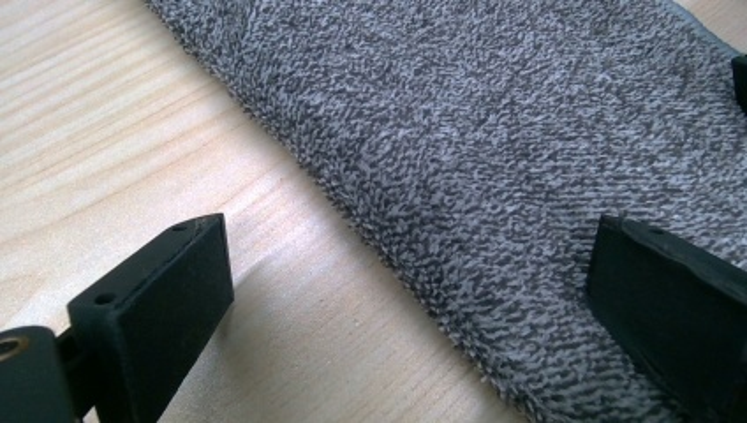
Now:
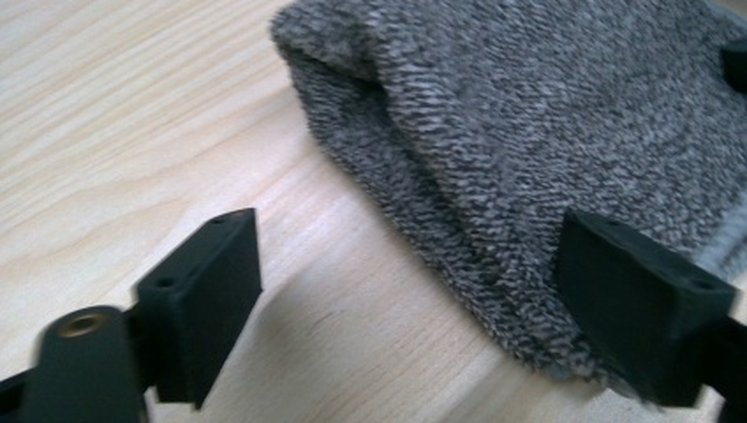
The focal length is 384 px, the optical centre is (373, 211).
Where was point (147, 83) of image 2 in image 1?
[27, 118]
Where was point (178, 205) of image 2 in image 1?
[30, 283]
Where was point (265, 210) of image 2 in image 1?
hidden
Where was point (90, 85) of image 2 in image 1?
out of view
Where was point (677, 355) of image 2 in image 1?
on the gripper
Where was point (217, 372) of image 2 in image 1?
on the gripper
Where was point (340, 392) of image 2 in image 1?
out of view
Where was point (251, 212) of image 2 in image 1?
on the gripper
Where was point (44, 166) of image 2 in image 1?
out of view
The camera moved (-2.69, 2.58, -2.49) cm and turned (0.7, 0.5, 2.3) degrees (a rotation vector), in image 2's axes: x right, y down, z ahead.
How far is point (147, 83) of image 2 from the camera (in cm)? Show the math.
Same point in image 1: (27, 118)
Lens distortion: small
Corrected for the turn = (27, 118) rotated by (-0.7, -0.5, -2.3) degrees = (18, 136)
Parallax in x = 18 − 147 = -129 px
Pixels from centre = 18 − 373 = -355 px
Depth = (focal length × move right − pixels from centre × move ahead) / parallax = (384 × (-2.69) − (-355) × (-2.49)) / (-129) = (-1032.96 − 883.95) / (-129) = -1916.91 / (-129) = 14.9 cm
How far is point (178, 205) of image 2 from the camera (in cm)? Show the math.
Same point in image 1: (30, 283)
Lens distortion: small
Corrected for the turn = (30, 283) rotated by (-0.7, -0.5, -2.3) degrees = (26, 302)
Parallax in x = 26 − 178 = -152 px
Pixels from centre = 26 − 373 = -347 px
Depth = (focal length × move right − pixels from centre × move ahead) / parallax = (384 × (-2.69) − (-347) × (-2.49)) / (-152) = (-1032.96 − 864.03) / (-152) = -1896.99 / (-152) = 12.5 cm
